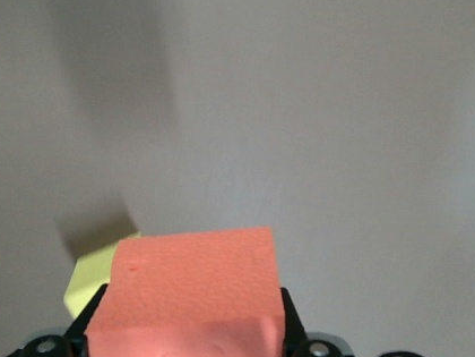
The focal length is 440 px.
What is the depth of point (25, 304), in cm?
37.8
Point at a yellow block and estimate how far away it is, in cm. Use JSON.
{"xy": [91, 272], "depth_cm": 34.1}
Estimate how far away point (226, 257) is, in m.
0.154
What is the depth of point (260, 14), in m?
0.344
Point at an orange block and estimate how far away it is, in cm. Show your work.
Location: (184, 332)
Opposite edges: (89, 338), (283, 322)
Span in the image = √((283 − 89)² + (338 − 322)²) = 195 px
True span ≈ 5.4 cm
Depth = focal length × true span ÷ span in the image = 440 × 5.4 ÷ 195 = 12.2 cm
